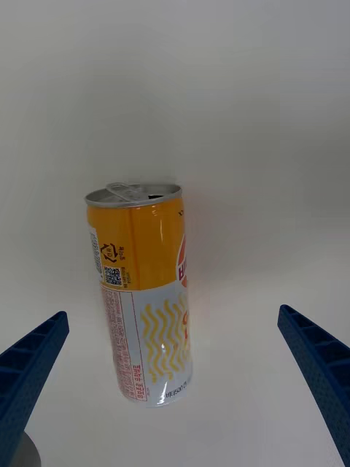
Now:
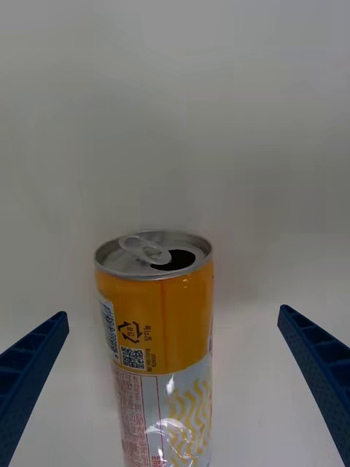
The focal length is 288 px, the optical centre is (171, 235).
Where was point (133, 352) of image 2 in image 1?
[112, 271]
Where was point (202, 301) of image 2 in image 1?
[168, 231]
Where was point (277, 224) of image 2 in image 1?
[246, 174]
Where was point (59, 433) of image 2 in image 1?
[73, 364]
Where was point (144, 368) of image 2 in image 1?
[121, 284]
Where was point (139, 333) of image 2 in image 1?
[115, 254]
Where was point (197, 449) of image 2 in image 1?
[171, 365]
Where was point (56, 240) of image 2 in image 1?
[65, 192]
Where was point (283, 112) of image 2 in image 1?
[245, 71]
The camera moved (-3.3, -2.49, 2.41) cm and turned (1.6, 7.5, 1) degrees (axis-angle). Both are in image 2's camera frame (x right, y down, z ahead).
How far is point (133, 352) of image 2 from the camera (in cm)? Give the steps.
Match in image 1: (112, 271)
Lens distortion: small
Without the rotation = (112, 271) rotated by (-1.6, -7.5, -1) degrees = (72, 282)
Shift in y = 282 − 352 = -70 px
Pixels from centre = 282 − 235 = 47 px
Depth = (focal length × move down − pixels from centre × move ahead) / shift = (288 × (-2.49) − 47 × 2.41) / (-70) = (-717.12 − 113.27) / (-70) = -830.39 / (-70) = 11.9 cm
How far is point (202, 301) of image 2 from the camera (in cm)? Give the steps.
Match in image 1: (168, 231)
Lens distortion: small
Without the rotation = (168, 231) rotated by (-1.6, -7.5, -1) degrees = (130, 239)
Shift in x = 130 − 202 = -72 px
Pixels from centre = 130 − 171 = -41 px
Depth = (focal length × move right − pixels from centre × move ahead) / shift = (288 × (-3.3) − (-41) × 2.41) / (-72) = (-950.4 − (-98.81)) / (-72) = -851.59 / (-72) = 11.8 cm
